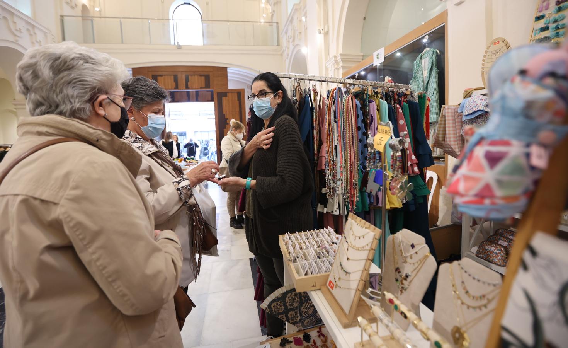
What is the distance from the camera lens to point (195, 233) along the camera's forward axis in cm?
148

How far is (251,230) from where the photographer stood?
1.74m

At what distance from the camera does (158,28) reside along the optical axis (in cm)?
991

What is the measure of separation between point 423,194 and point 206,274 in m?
2.27

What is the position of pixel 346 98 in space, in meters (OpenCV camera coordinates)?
(0.45, -0.55, 2.10)

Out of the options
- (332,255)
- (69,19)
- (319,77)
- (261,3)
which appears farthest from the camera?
(261,3)

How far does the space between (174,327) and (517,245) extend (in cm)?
97

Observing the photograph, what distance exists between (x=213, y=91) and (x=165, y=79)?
1.66 meters

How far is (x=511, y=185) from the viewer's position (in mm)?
289

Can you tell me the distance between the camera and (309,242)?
48.9 inches

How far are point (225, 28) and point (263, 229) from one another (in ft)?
34.3

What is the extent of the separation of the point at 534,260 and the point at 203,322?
244 centimetres

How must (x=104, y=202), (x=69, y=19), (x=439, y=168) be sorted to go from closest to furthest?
(x=104, y=202) < (x=439, y=168) < (x=69, y=19)

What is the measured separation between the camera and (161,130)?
5.08 feet

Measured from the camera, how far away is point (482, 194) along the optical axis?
0.98 feet

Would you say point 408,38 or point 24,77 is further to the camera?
point 408,38

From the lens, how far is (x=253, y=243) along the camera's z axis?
1711mm

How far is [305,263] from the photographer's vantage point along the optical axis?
106cm

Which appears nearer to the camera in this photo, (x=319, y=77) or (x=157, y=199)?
(x=157, y=199)

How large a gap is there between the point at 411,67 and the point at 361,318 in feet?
12.5

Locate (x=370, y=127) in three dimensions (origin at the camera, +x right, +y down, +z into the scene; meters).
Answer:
(0.65, -0.35, 2.15)

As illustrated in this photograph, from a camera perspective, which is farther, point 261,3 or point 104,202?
point 261,3

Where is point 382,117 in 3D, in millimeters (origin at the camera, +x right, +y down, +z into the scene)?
(742, -425, 2166)
